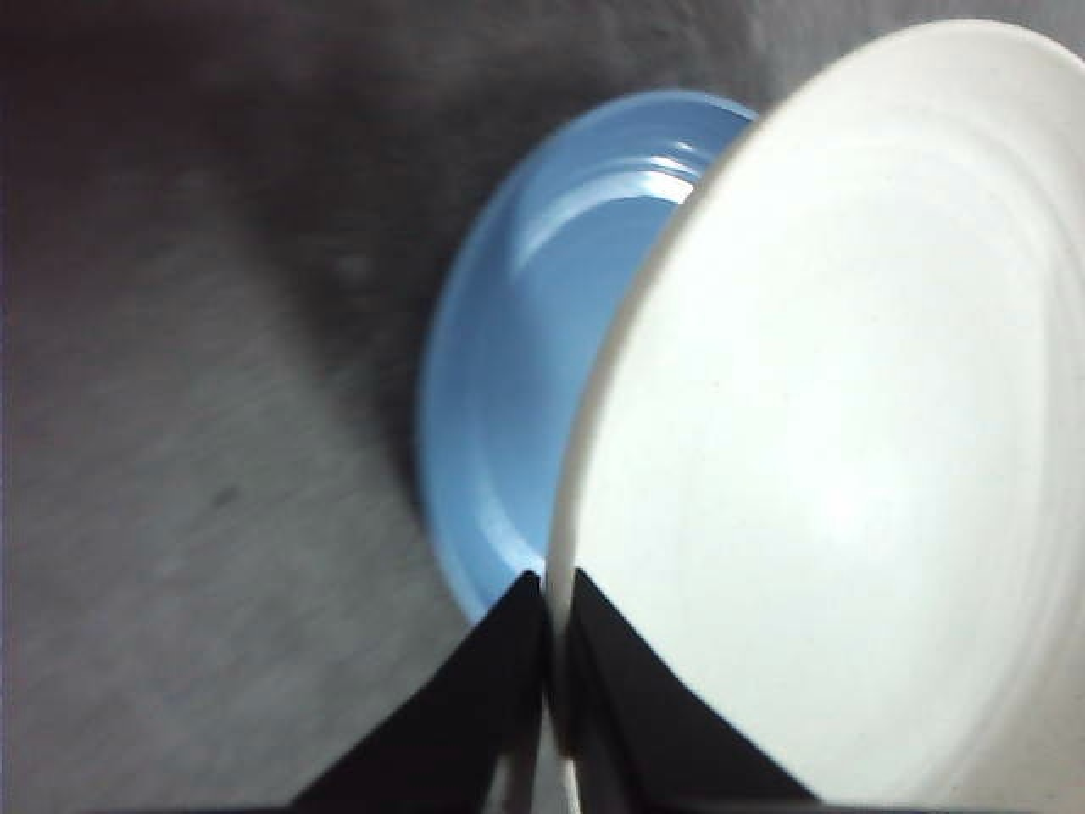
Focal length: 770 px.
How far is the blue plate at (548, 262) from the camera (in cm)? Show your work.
Physical size ≈ 15.3 cm
Edge pixels: (436, 550), (649, 92)
Size in pixels = √((649 - 436)² + (550 - 92)²) = 505 px
Distance from the camera = focal length · physical size / size in pixels = 770 · 15.3 / 505 = 23.3 cm
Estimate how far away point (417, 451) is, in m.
0.237
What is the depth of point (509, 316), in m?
0.242
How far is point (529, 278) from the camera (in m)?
0.246
